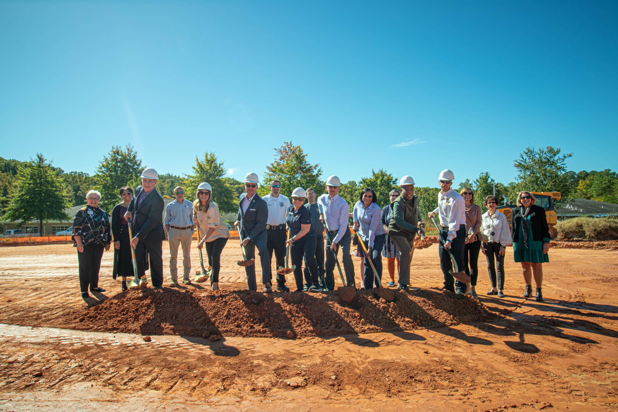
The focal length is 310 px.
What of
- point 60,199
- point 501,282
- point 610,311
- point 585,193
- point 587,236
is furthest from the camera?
point 585,193

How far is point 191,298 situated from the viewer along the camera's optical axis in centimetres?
475

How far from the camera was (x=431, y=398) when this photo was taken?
8.45 ft

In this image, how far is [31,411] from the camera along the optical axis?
2.42 metres

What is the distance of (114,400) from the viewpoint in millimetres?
2582

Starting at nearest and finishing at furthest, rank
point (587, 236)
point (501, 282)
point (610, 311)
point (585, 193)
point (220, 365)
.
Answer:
point (220, 365)
point (610, 311)
point (501, 282)
point (587, 236)
point (585, 193)

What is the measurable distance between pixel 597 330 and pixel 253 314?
4.65 m

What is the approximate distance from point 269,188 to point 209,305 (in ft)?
75.5

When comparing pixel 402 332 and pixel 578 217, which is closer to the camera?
pixel 402 332

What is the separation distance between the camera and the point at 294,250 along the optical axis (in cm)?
562

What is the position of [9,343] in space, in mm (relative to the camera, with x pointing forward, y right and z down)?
(3746, -3603, 1657)

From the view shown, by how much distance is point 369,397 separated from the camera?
103 inches

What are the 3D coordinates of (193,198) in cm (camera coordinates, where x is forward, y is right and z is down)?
(3117, -1162, -73)

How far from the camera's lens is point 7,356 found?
3412mm

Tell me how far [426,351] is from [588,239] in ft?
66.1

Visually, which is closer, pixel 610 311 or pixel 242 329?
pixel 242 329

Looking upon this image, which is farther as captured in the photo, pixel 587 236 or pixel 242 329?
pixel 587 236

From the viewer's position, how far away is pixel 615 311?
5031 mm

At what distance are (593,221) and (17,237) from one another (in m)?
42.6

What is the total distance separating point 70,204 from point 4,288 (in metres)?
33.5

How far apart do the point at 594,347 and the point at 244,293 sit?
177 inches

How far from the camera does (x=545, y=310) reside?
5074 mm

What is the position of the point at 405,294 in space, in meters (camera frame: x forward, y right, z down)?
(4.84, 1.50, 1.38)
